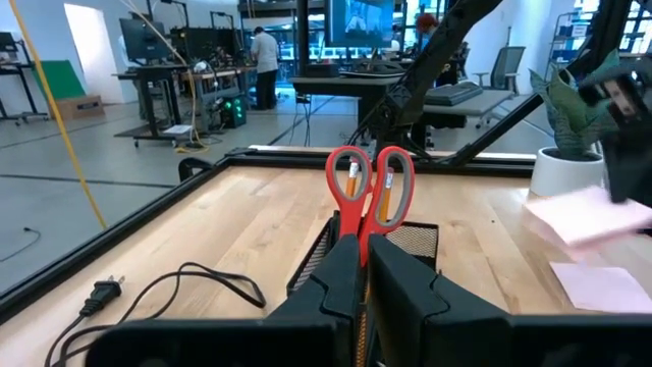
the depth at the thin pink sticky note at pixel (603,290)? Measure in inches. 13.9 in.
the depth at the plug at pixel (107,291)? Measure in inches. 13.7 in.
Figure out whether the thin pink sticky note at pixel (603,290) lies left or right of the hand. Right.
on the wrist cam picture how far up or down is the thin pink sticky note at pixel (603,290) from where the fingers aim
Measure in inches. Down: 6.7 in.
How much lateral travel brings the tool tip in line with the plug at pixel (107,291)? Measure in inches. Left: 9.7 in.
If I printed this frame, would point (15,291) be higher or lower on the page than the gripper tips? Lower.
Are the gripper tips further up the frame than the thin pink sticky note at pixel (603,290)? Yes.
